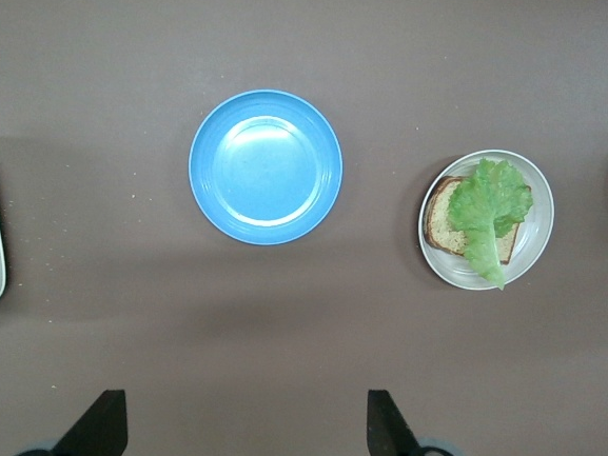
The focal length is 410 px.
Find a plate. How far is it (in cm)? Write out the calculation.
Pixel: (265, 159)
Edges: (265, 90), (265, 244)
Size in the image = 244 - 90 = 154 px
Actual size: about 20.0 cm
Depth = focal length * actual size / size in the image = 410 * 20.0 / 154 = 53.2 cm
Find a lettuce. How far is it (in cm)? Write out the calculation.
Pixel: (492, 201)
Edges: (469, 263), (505, 161)
Size in the image = sqrt((505 - 469)^2 + (263 - 161)^2) = 108 px
Actual size: about 14.7 cm
Depth = focal length * actual size / size in the image = 410 * 14.7 / 108 = 55.8 cm
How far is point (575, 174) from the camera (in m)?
0.591
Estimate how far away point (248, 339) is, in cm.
59.9
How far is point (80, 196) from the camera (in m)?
0.540
